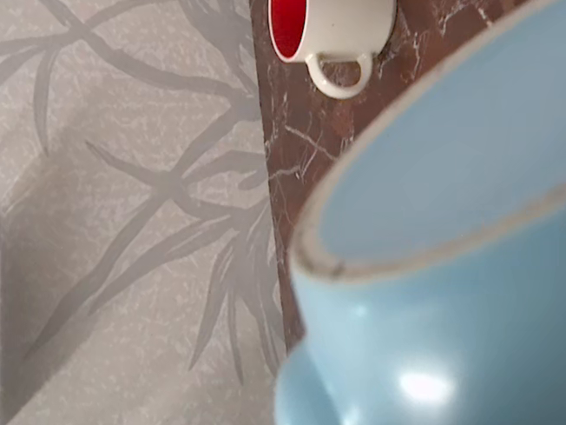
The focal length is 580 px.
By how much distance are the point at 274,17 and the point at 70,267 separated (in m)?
0.413

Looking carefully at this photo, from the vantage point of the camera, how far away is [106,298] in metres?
0.754

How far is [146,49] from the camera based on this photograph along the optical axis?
31.22 inches

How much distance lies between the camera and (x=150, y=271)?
2.540 ft

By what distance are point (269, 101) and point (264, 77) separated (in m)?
0.033

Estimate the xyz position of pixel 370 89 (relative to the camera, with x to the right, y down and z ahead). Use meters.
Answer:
(0.077, -0.104, 0.513)

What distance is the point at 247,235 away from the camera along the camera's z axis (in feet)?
2.700

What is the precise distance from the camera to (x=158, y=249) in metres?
0.779

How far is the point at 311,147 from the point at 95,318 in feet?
1.110

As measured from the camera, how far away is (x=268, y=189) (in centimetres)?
83.8

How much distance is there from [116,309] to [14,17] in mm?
371

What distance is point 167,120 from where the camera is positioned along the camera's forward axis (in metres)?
0.797

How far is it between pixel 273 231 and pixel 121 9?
354mm

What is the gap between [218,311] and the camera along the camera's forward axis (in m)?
0.801

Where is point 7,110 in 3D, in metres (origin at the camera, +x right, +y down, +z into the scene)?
(-0.341, -0.121, 0.727)

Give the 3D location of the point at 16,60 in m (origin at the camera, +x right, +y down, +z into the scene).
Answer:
(-0.336, -0.182, 0.735)

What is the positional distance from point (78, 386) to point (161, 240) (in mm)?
187

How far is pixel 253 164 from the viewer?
83.4 centimetres
